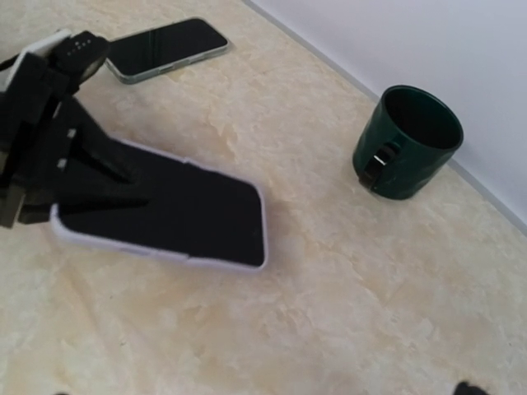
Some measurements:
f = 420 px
Set the gripper width for the green cup: how wide is it in centimetres? Leave out the unit. -> 8
What depth would a depth sensor at the camera report for the phone located at (143, 55) in centimetres? Leave out the unit. -> 45
How far is the green cup from where the picture was taken in centimetres? Leave out the unit. -> 42
